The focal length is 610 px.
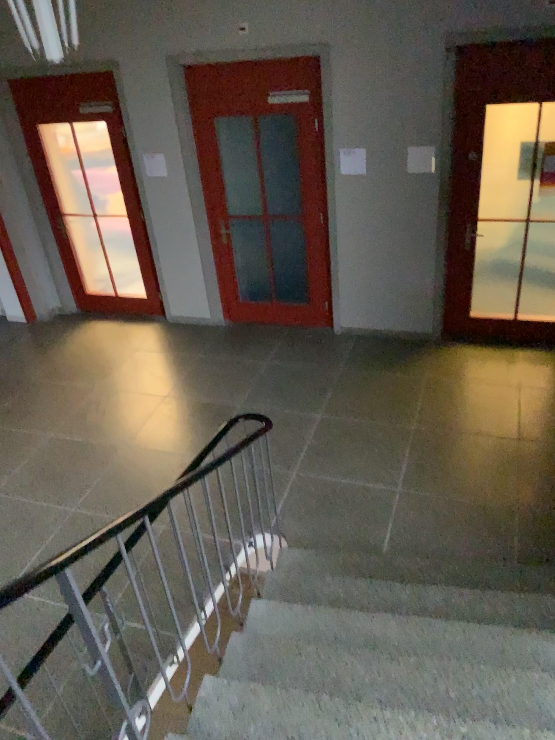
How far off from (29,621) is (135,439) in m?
1.68

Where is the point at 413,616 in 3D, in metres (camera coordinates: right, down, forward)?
(0.62, 1.14, 2.77)

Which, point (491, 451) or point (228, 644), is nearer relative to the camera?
point (228, 644)

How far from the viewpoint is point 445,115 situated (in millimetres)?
4629

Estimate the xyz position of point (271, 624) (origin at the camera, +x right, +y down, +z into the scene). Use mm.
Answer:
(-20, 1167, 2732)

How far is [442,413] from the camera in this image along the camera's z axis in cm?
475

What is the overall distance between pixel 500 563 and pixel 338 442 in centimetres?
151

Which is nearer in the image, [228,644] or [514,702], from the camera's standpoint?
[514,702]

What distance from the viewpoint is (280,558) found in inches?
134

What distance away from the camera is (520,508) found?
3.80 metres

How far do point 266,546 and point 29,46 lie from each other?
8.90 ft

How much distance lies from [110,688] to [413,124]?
4287 millimetres

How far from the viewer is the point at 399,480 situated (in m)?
4.15

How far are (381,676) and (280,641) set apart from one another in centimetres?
46

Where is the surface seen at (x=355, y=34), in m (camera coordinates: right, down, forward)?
(0.59, -2.42, 4.55)

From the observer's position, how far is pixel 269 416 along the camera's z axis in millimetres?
4863

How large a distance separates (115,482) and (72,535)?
49 centimetres

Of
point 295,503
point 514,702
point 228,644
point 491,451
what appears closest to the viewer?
point 514,702

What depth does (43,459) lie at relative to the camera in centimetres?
469

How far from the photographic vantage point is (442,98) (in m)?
4.55

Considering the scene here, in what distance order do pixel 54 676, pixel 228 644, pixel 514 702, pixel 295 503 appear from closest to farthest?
pixel 514 702, pixel 228 644, pixel 54 676, pixel 295 503

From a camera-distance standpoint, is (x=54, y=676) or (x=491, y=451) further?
(x=491, y=451)

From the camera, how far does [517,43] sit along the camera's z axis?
4.20 metres
